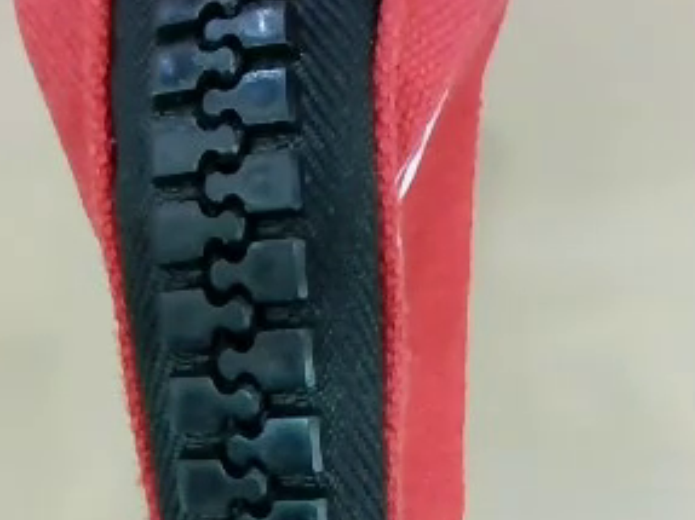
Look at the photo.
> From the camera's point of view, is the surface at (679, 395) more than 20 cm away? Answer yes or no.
yes
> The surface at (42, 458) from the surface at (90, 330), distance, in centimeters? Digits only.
6.8
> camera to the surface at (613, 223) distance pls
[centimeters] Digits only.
37.5
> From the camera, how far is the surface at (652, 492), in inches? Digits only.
15.5
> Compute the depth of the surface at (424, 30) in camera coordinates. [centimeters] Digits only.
8.5
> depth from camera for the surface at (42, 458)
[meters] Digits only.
0.388
